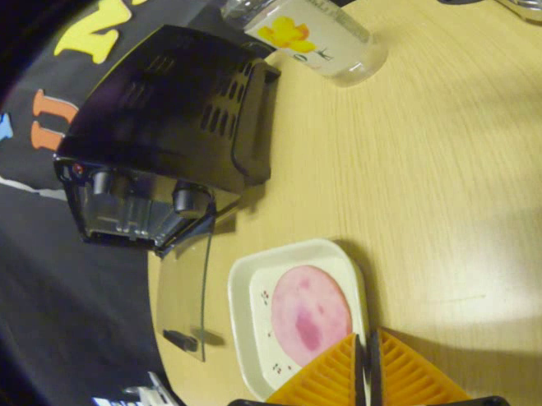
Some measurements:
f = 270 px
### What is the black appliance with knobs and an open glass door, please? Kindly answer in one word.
Oven

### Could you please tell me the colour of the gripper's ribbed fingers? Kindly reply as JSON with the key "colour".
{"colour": "orange"}

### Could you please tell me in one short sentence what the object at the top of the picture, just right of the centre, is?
It is a clear container with a yellow flower on its label.

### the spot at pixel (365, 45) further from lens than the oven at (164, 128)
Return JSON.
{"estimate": false}

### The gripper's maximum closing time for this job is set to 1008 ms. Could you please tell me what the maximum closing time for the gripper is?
1008 ms

